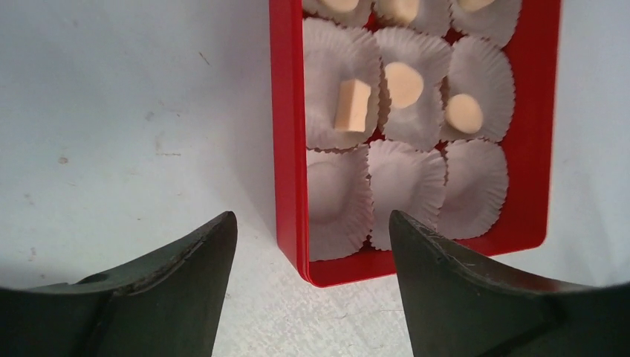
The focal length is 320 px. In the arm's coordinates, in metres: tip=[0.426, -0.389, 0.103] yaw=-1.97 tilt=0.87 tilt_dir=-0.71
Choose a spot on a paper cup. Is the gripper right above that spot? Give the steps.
Paper cup: pixel (408, 171)
Where the gripper would land: (290, 205)
Error right in the picture ≈ 0.105 m
Error up in the picture ≈ 0.017 m
Picture right, in the arm's axes = (cos(yaw), sin(yaw)) = (cos(-1.97), sin(-1.97)) = (-0.389, -0.921)
Picture up, in the arm's axes = (-sin(yaw), cos(yaw)) = (0.921, -0.389)
Move = error right × picture right + error up × picture up = 0.105 × (-0.389, -0.921) + 0.017 × (0.921, -0.389) = (-0.025, -0.103) m
Target = tip + move = (0.426, -0.389) + (-0.025, -0.103) = (0.401, -0.492) m
Distance to move = √((-0.025)² + (-0.103)²) = 0.106 m
Lined up (within 0.02 m)? 0.106 ≥ 0.02, so no
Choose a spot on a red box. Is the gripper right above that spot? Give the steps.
Red box: pixel (517, 233)
Where the gripper would land: (290, 205)
Error right in the picture ≈ 0.196 m
Error up in the picture ≈ -0.036 m
Picture right, in the arm's axes = (cos(yaw), sin(yaw)) = (cos(-1.97), sin(-1.97)) = (-0.389, -0.921)
Picture up, in the arm's axes = (-sin(yaw), cos(yaw)) = (0.921, -0.389)
Move = error right × picture right + error up × picture up = 0.196 × (-0.389, -0.921) + (-0.036) × (0.921, -0.389) = (-0.109, -0.167) m
Target = tip + move = (0.426, -0.389) + (-0.109, -0.167) = (0.317, -0.556) m
Distance to move = √((-0.109)² + (-0.167)²) = 0.199 m
Lined up (within 0.02 m)? 0.199 ≥ 0.02, so no
